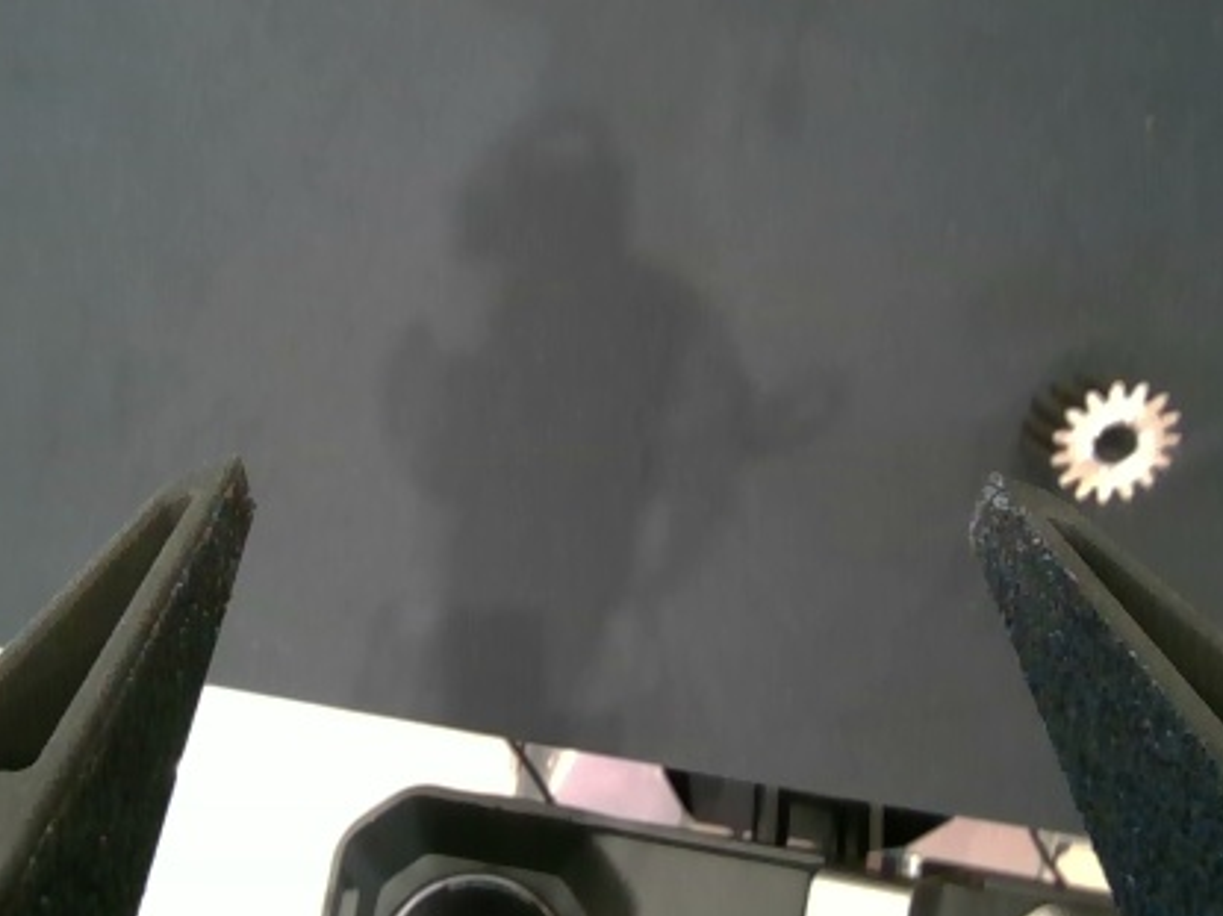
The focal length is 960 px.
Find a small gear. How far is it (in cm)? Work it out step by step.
Pixel: (1112, 443)
Edge pixels: (1049, 453), (1177, 431)
Apparent size = sqrt((1177 - 1049)**2 + (453 - 431)**2) = 130 px
Real size ~ 4.4 cm
Depth = focal length * real size / apparent size = 960 * 4.4 / 130 = 32.5 cm
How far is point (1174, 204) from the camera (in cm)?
31.8
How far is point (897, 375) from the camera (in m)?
0.343
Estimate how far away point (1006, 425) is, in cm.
34.7
